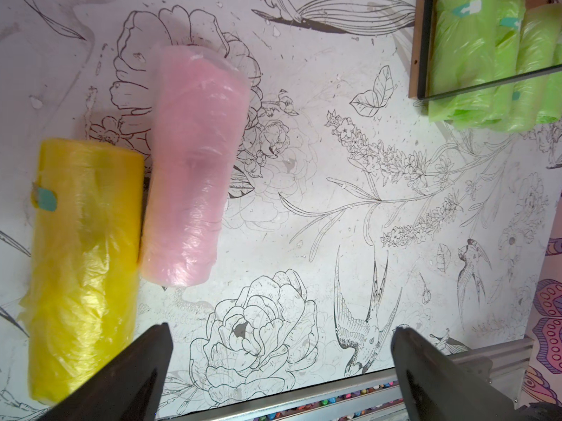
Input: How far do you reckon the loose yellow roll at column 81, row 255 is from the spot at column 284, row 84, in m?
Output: 0.187 m.
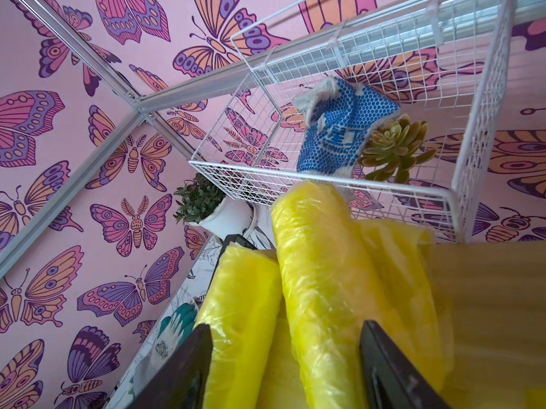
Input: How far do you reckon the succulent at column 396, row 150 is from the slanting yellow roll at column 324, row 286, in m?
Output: 0.145 m.
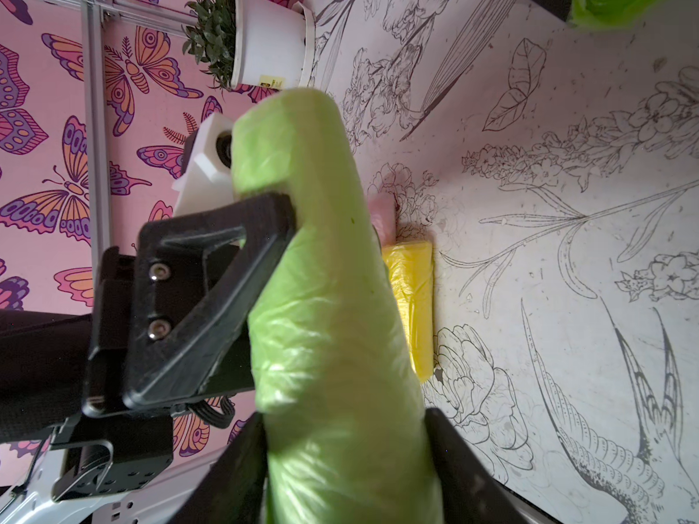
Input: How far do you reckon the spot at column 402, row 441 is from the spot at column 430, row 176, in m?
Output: 0.289 m.
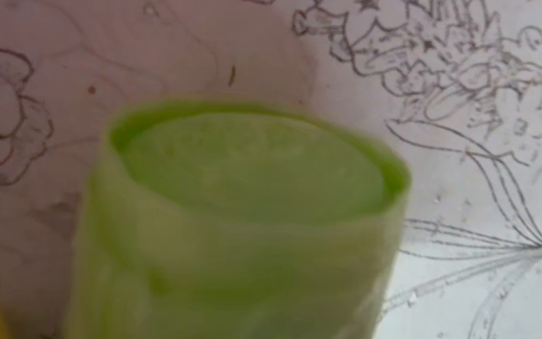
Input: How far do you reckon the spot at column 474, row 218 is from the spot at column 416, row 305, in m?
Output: 0.027 m.
